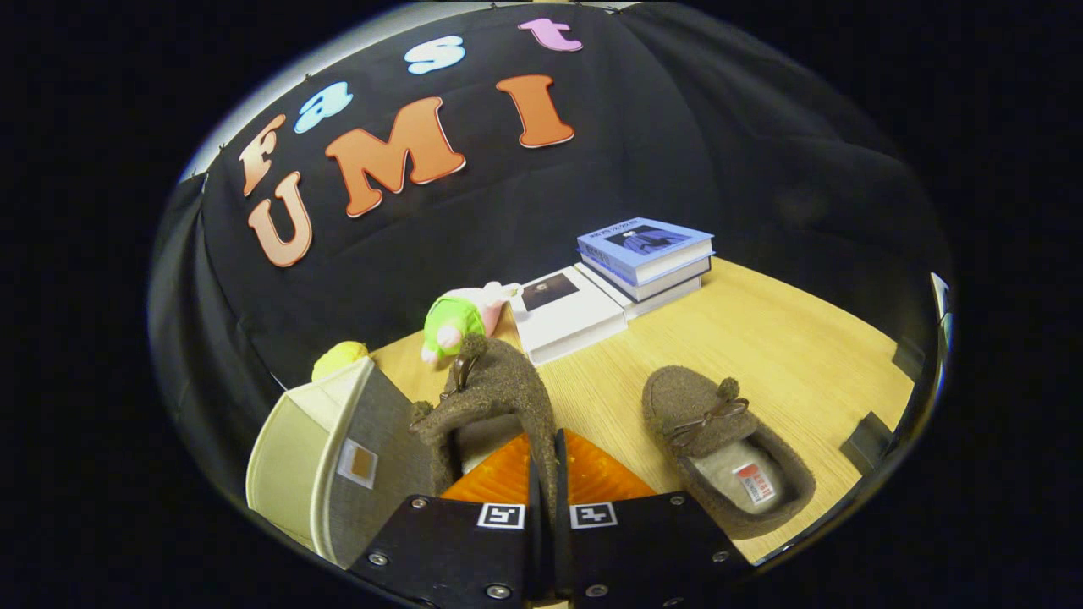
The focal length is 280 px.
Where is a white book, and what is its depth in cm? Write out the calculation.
Location: (565, 314)
Edge pixels: (518, 331), (606, 294)
Size in the image = √((606 − 518)² + (331 − 294)²) = 95 px
Actual size ≈ 16.3 cm
Depth = focal length × actual size ÷ size in the image = 280 × 16.3 ÷ 95 = 48.0 cm
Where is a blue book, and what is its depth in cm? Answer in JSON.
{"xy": [640, 248], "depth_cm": 41.6}
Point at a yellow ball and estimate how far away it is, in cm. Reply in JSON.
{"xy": [348, 352], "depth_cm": 48.4}
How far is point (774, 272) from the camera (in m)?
0.68
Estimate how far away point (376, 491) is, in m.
0.13
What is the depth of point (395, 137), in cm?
49.5
